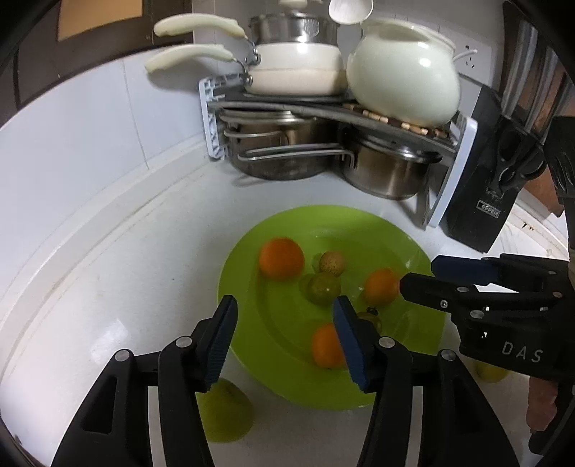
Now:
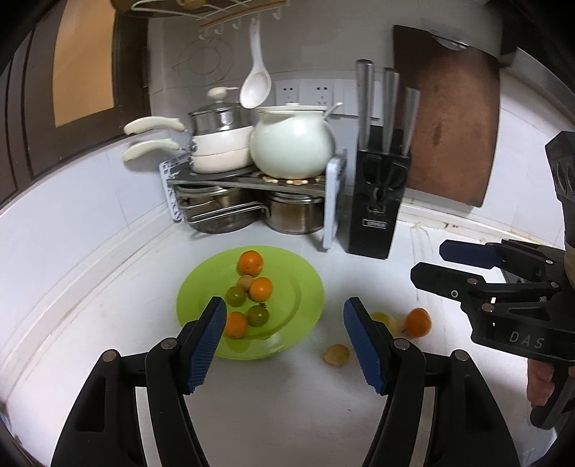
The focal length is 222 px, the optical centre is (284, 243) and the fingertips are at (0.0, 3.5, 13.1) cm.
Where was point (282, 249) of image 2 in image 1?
[375, 216]
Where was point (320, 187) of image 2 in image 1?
[444, 143]
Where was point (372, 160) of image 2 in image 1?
[517, 134]
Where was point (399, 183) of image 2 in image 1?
[533, 171]
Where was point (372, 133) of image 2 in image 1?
[519, 101]
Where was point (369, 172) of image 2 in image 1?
[504, 148]
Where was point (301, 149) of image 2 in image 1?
[426, 87]
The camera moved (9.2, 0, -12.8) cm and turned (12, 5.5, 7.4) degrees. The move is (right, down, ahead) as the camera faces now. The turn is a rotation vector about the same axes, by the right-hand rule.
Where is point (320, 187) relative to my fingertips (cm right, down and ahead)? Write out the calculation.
Match in image 1: (444, 143)
Lens distortion: too large to triangulate
Depth: about 35.1 cm
Right of the camera: about 5.9 cm
Down from the camera: about -9.2 cm
From the fingertips = (right, down, depth) - fingertips = (5.9, -9.2, 35.1) - (0.0, 3.5, 13.1) = (5.9, -12.7, 22.0) cm
Would closing now pinch that exact spot? no
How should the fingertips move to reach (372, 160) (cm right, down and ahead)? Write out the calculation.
Match in image 1: (517, 134)
Lens distortion: too large to triangulate
Depth: about 28.1 cm
Right of the camera: about 12.5 cm
Down from the camera: about -11.8 cm
From the fingertips = (right, down, depth) - fingertips = (12.5, -11.8, 28.1) - (0.0, 3.5, 13.1) = (12.5, -15.3, 15.0) cm
Would closing now pinch that exact spot? no
